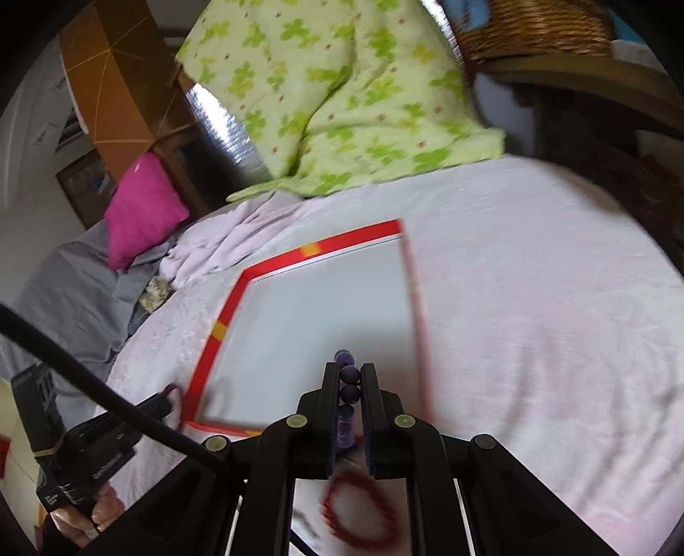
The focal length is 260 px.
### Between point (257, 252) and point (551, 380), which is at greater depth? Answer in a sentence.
Of point (257, 252) and point (551, 380), the camera is farther from point (257, 252).

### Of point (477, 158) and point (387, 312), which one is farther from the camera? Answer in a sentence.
Of the two, point (387, 312) and point (477, 158), the farther is point (477, 158).

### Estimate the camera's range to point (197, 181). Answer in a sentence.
Point (197, 181) lies at roughly 85.8 centimetres from the camera.

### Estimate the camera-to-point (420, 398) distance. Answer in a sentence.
The camera sees point (420, 398) at a depth of 19.7 centimetres.

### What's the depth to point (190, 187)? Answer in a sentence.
In this image, the depth of point (190, 187) is roughly 82.7 centimetres.

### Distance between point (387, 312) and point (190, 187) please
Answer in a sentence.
Point (190, 187) lies at a distance from point (387, 312) of about 97.1 centimetres.

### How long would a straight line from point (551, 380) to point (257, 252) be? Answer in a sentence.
The actual distance between point (551, 380) and point (257, 252) is close to 57.8 centimetres.

